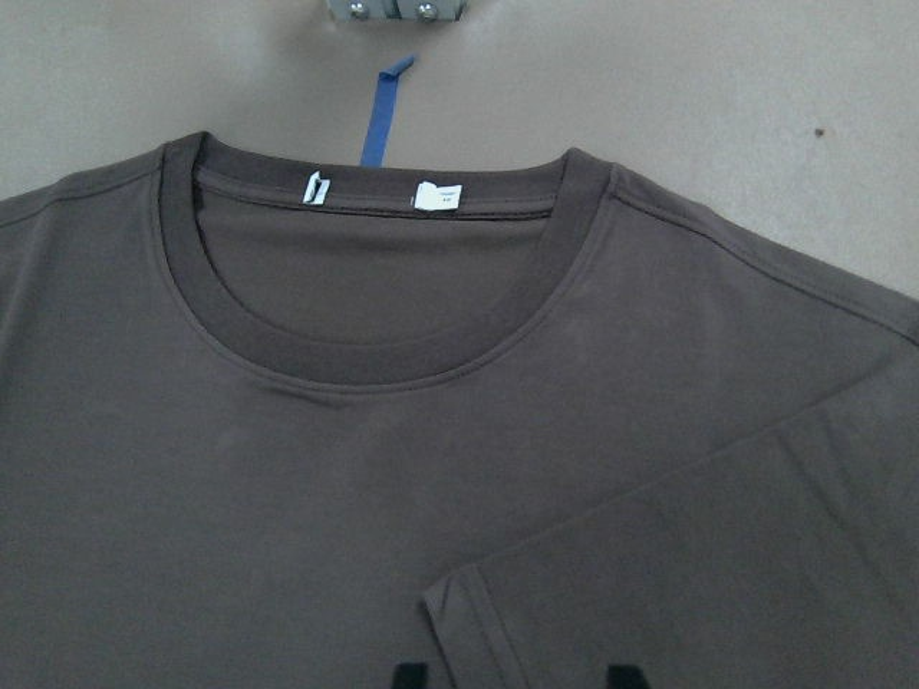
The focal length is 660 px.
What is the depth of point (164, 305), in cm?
28.5
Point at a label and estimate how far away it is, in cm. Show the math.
Position in the image: (432, 197)
Endpoints: (416, 194), (458, 200)
Apparent size = √((458 − 416)² + (200 − 194)²) = 42 px
True size ≈ 1.9 cm
Distance = focal length × true size / apparent size = 660 × 1.9 / 42 = 29.9 cm
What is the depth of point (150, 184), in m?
0.31
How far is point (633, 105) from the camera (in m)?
0.29
